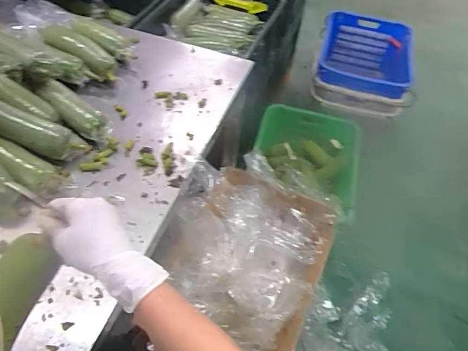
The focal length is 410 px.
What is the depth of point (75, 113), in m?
0.86
